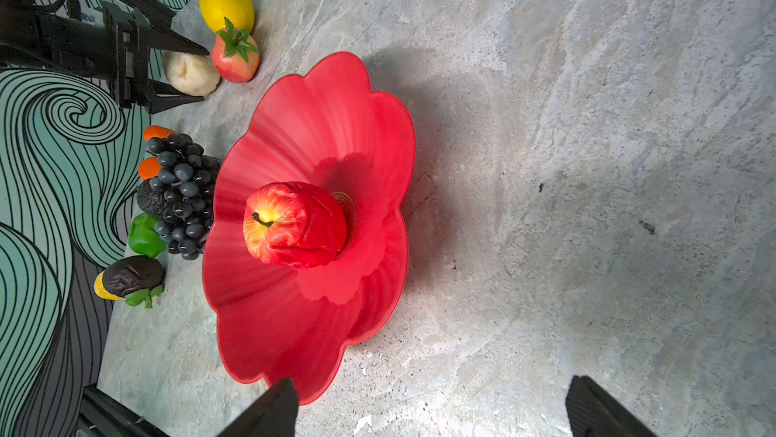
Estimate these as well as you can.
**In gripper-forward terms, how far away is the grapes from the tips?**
The grapes are 27.7 cm ahead.

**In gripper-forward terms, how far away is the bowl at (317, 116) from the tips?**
The bowl is 23.2 cm ahead.

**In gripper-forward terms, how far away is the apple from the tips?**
The apple is 12.7 cm ahead.

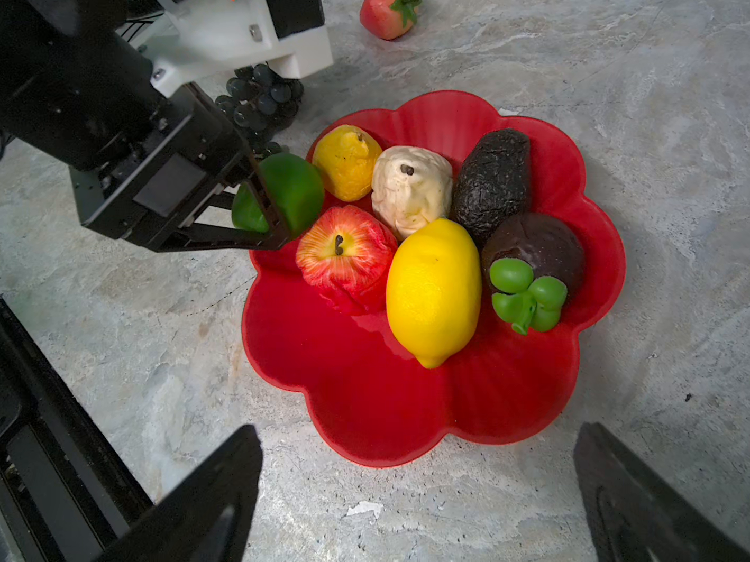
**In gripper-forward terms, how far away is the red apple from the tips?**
The red apple is 14.0 cm ahead.

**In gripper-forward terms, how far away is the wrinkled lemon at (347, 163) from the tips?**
The wrinkled lemon at (347, 163) is 20.2 cm ahead.

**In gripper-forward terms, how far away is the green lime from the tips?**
The green lime is 17.1 cm ahead.

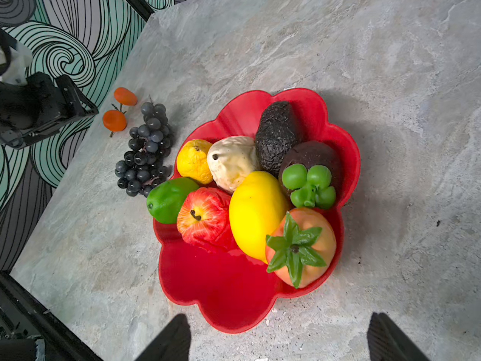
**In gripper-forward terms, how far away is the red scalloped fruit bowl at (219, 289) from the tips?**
The red scalloped fruit bowl at (219, 289) is 13.3 cm ahead.

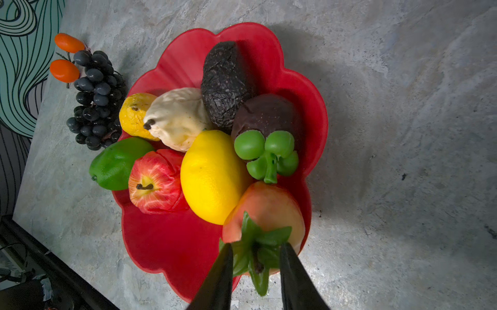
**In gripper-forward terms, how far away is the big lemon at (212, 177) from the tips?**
The big lemon at (212, 177) is 6.3 cm ahead.

